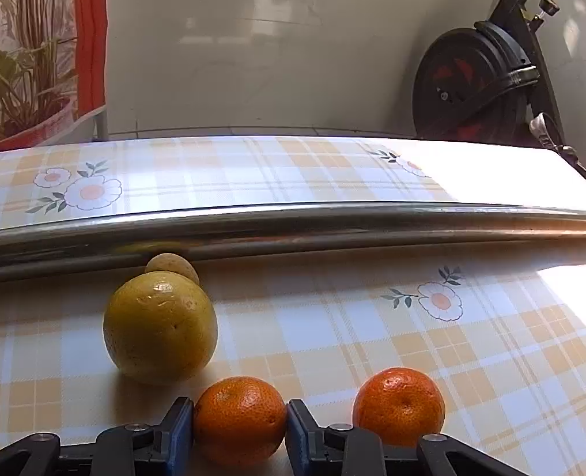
How much is the distance from the spot at pixel 442,373 to the tangerine @ 238,419, in inches? A rough figure will do. Spell it out.
five inches
Please tell me whether the spot at pixel 533,291 or the tangerine @ 238,419 is farther from the camera.
the spot at pixel 533,291
What depth would a depth sensor at the camera report for the spot at pixel 305,131, in inches? A rough figure will do. Spell it out.
fifty-eight inches
Would you say the spot at pixel 411,248 sits under 7.9 inches away from the camera? Answer yes or no.
no
How distant is the spot at pixel 431,391 from the spot at pixel 305,131, in inches? A rough figure will do. Spell it out.
fifty-five inches
